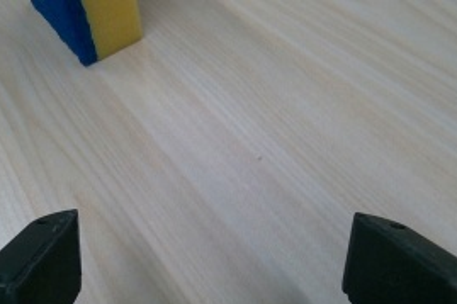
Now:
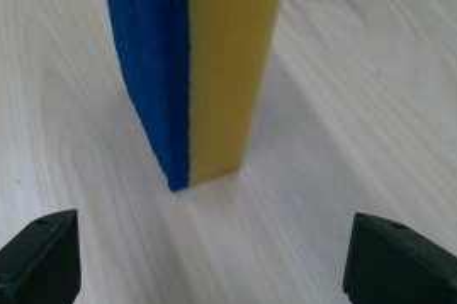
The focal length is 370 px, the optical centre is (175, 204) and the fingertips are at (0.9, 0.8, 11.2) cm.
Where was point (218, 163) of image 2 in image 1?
[120, 38]
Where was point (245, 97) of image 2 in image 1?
out of view
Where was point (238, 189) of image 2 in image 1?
[145, 53]
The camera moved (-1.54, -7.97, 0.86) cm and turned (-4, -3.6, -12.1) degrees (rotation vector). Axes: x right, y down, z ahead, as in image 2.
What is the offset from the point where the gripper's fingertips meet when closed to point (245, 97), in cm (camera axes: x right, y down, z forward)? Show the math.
Match in image 1: out of view, so can't triangulate
Depth by eye ≈ 12.4 cm
Right of the camera = (x − centre x) × depth ÷ focal length = (245 − 175) × 12.4 ÷ 370 = 2.3 cm
Down from the camera = (y − centre y) × depth ÷ focal length = (97 − 204) × 12.4 ÷ 370 = -3.6 cm
Offset = (right, down, depth) − fingertips = (2.3, -3.6, 12.4) − (0.9, 0.8, 11.2) = (1.4, -4.4, 1.2) cm
Between the fingers? no
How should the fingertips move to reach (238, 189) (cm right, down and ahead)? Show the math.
Match in image 1: (145, 53)
Lens distortion: small
With the camera's turn undone = (145, 53) rotated by (4, 3.6, 12.1) degrees = (204, 22)
Parallax in y = 22 − 189 = -167 px
Pixels from centre = 22 − 204 = -182 px
Depth = (focal length × move down − pixels from centre × move ahead) ÷ parallax = (370 × (-7.97) − (-182) × 0.86) ÷ (-167) = (-2948.9 − (-156.52)) ÷ (-167) = -2792.38 ÷ (-167) = 16.7 cm
Right of the camera = (x − centre x) × depth ÷ focal length = (238 − 175) × 16.7 ÷ 370 = 2.8 cm
Down from the camera = (y − centre y) × depth ÷ focal length = (189 − 204) × 16.7 ÷ 370 = -0.7 cm
Offset = (right, down, depth) − fingertips = (2.8, -0.7, 16.7) − (0.9, 0.8, 11.2) = (1.9, -1.5, 5.5) cm
Between the fingers? no
